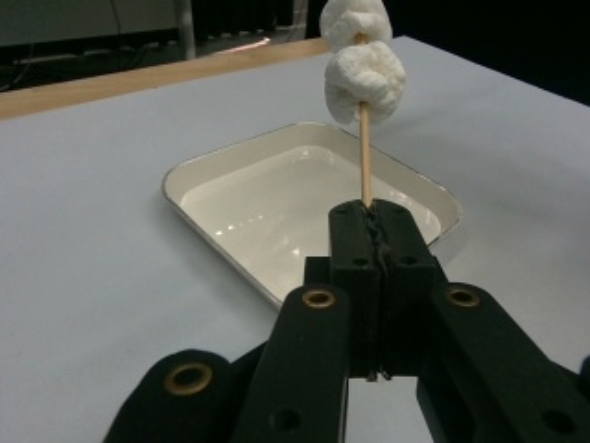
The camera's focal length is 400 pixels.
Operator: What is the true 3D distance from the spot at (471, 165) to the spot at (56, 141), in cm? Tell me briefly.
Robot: approx 32.9 centimetres
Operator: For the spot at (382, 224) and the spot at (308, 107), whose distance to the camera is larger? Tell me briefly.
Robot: That would be the spot at (308, 107).
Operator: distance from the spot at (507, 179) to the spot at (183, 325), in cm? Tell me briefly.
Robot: Somewhere around 27.4 centimetres.
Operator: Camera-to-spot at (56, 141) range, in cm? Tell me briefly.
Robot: Roughly 31.3 centimetres from the viewpoint.
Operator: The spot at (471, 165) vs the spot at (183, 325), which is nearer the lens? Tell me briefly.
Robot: The spot at (183, 325) is closer.
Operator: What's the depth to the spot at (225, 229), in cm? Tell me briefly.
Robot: About 24.9 centimetres.
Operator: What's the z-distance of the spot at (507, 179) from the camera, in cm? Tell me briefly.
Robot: The depth is 31.8 centimetres.
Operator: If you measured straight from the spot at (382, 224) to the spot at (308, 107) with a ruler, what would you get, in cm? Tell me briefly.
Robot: Estimated: 31.5 centimetres.
